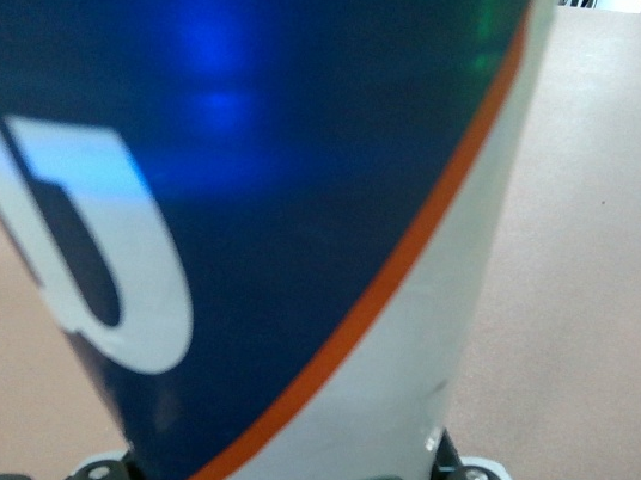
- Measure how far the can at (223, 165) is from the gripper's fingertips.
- 5.6 inches
